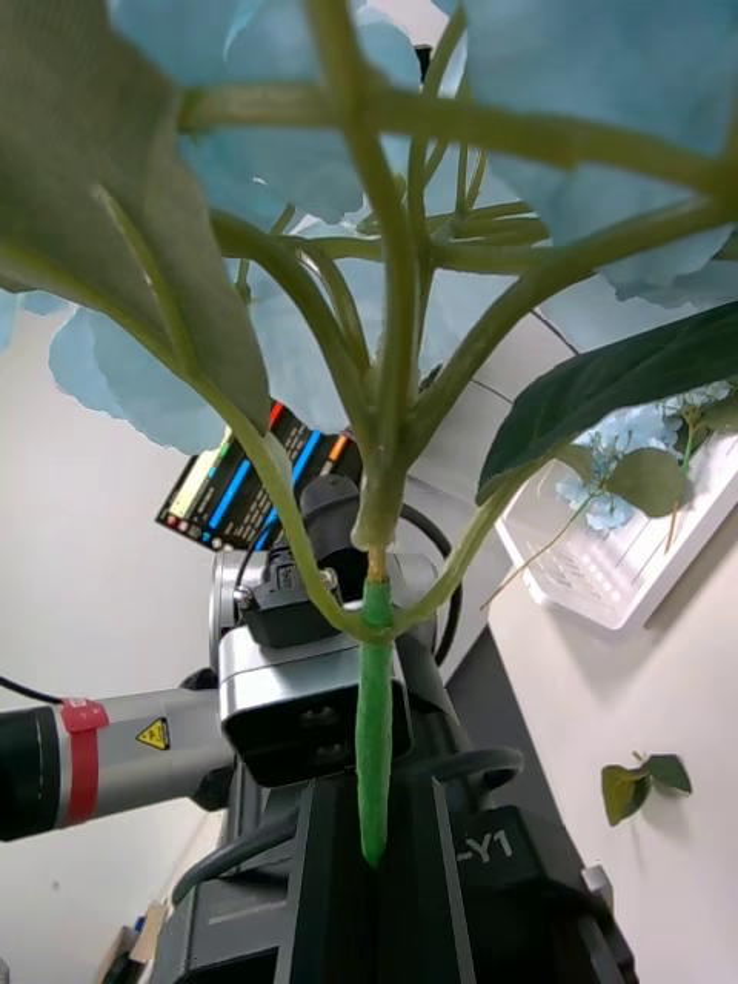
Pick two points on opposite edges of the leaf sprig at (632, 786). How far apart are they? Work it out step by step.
Real size ≈ 7.7 cm
Opposite edges: (603, 799), (682, 765)
Size in the image = √((682 - 603)² + (799 - 765)²) = 86 px
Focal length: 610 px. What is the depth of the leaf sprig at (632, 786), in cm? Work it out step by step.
Distance from the camera = focal length · real size / size in the image = 610 · 7.7 / 86 = 54.6 cm
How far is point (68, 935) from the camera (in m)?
3.188
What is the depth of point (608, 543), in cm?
79.4
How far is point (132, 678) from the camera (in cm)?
262.6
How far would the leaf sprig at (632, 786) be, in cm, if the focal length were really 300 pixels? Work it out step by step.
Distance from the camera = focal length · real size / size in the image = 300 · 7.7 / 86 = 26.9 cm
